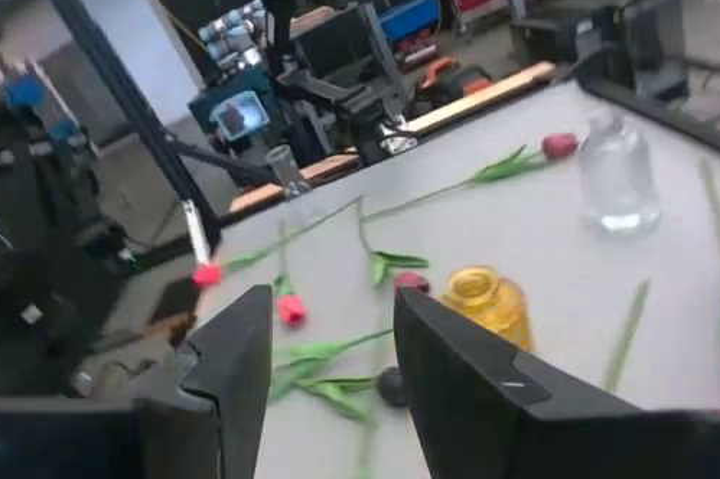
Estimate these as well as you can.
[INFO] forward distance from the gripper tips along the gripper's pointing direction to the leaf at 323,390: 11.8 in
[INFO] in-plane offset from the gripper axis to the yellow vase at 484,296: 5.7 in right, 5.2 in down
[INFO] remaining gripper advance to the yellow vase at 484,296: 9.3 in
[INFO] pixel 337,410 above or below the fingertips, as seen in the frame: below
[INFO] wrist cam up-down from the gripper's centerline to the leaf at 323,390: 11.0 in down
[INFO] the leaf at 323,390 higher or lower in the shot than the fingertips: lower
